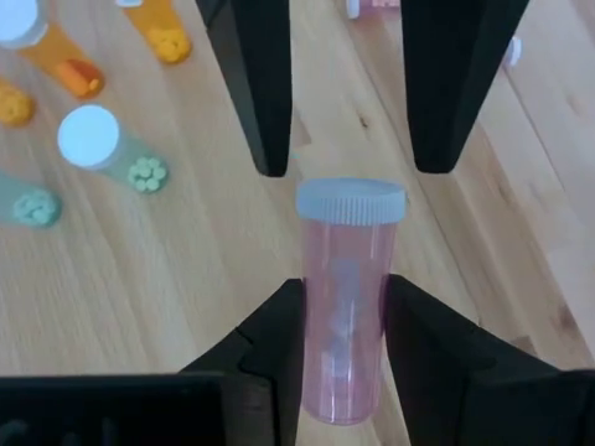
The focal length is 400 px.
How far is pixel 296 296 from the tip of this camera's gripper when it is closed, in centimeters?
2.2

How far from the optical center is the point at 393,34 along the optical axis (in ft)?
1.29

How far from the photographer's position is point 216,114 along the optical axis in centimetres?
23.1

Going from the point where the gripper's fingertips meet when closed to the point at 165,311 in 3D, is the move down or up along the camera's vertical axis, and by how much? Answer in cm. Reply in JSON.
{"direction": "down", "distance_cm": 2.7}

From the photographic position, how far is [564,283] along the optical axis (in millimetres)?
349

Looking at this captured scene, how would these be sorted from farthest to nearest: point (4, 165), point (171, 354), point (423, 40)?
point (4, 165)
point (171, 354)
point (423, 40)

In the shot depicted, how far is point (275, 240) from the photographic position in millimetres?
218

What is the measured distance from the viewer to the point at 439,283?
0.35m

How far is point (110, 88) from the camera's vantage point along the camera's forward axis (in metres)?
0.24

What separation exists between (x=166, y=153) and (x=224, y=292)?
86 mm

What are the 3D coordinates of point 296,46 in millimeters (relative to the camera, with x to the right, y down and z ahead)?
(0, -174, 396)

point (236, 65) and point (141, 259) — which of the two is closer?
point (236, 65)

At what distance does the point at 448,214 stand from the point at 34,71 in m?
0.33

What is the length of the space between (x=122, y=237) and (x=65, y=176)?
0.162 ft

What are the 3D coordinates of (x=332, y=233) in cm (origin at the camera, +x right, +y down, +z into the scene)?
(0.8, 0.2, 8.9)

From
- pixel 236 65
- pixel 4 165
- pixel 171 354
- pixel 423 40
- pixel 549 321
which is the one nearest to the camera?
pixel 236 65

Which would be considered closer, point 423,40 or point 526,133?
point 423,40

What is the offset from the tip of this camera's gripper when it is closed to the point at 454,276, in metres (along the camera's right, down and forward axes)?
(0.128, 0.028, 0.245)

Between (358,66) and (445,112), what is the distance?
32.1cm

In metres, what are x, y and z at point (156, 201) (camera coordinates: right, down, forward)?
(-0.078, -0.012, 0.224)

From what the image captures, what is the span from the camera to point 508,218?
1.183ft

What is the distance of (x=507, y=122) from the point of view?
1.230ft

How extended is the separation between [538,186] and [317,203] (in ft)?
1.16

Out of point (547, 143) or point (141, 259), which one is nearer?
point (141, 259)

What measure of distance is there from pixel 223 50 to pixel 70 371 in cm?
20.3

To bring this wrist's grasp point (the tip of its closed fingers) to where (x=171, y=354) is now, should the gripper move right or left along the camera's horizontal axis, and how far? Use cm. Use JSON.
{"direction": "left", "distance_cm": 7.8}

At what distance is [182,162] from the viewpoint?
0.23 meters
